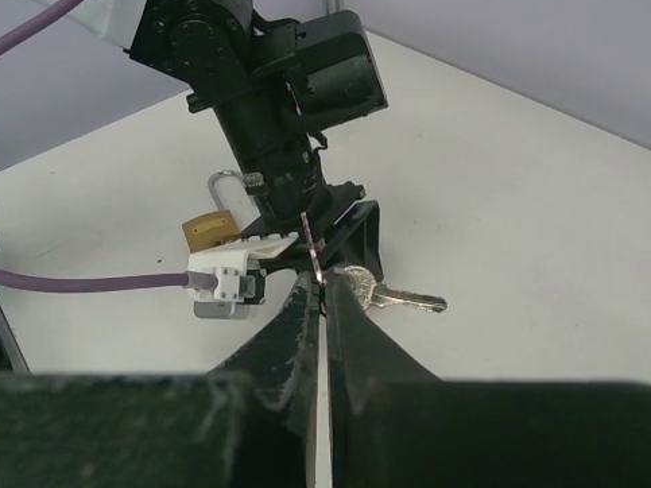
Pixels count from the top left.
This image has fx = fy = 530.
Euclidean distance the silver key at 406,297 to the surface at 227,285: 0.208 m
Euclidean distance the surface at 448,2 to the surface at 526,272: 0.489 m
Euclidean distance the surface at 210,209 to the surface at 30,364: 0.246 m
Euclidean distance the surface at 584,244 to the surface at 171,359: 0.428 m
